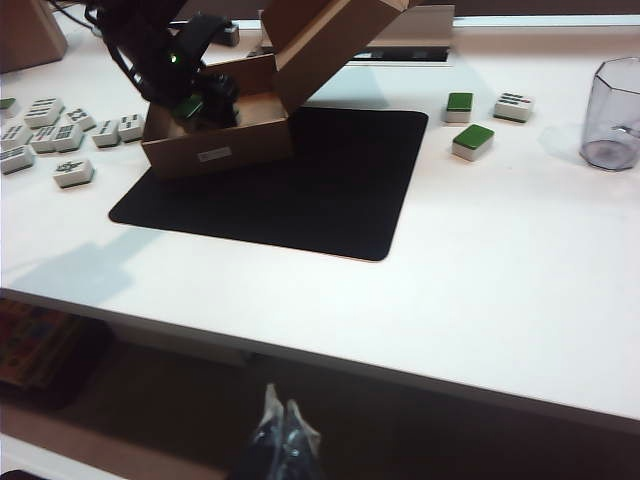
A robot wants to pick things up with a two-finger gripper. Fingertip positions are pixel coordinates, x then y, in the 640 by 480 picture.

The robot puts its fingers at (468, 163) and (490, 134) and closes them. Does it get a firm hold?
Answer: Yes

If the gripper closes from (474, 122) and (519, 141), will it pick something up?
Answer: No

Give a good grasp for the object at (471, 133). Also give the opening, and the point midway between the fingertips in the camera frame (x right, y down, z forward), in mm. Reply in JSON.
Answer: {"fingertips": [[443, 155], [504, 143]], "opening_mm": 79, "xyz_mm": [188, -114, 579]}

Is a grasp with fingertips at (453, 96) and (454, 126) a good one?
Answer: Yes

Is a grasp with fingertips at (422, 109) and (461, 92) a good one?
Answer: No

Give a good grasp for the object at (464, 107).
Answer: [[439, 109], [478, 111]]

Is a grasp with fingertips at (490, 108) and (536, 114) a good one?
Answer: Yes

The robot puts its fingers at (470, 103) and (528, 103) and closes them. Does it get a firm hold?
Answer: No

